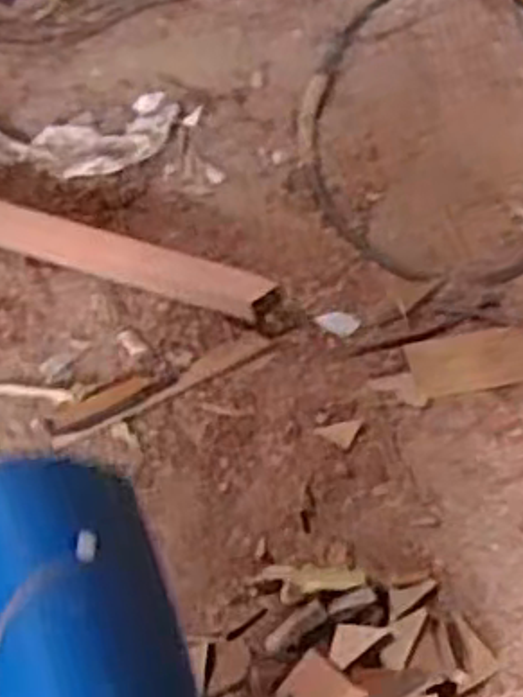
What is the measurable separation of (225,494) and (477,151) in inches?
11.31

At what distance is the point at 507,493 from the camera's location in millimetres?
561

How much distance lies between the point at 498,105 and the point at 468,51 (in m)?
0.050

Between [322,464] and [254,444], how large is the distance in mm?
39

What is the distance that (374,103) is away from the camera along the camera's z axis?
72.1 cm

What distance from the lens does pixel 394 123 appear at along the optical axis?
2.331 feet

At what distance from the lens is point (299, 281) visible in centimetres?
63.8

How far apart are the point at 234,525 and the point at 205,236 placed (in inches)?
7.86

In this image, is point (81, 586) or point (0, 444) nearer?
point (81, 586)

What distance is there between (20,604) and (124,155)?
1.914 feet

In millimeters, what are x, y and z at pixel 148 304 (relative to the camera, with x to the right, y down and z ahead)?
(-66, -25, 631)

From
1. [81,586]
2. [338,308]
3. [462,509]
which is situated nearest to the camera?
[81,586]

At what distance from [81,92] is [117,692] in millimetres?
659

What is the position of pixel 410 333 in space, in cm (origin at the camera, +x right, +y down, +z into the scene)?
(8.6, -0.8, 61.9)

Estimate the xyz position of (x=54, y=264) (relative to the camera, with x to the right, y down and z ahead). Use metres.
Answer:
(-0.125, -0.049, 0.651)

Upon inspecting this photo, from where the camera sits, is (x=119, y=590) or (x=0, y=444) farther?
(x=0, y=444)

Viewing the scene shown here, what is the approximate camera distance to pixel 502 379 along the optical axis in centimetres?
59.6

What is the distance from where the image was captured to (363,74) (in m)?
0.735

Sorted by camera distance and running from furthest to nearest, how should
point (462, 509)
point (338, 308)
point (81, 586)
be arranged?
point (338, 308)
point (462, 509)
point (81, 586)

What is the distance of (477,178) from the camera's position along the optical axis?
27.01 inches

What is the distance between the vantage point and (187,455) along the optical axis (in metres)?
0.579

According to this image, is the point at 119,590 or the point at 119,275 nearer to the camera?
the point at 119,590

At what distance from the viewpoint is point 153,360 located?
24.00 inches
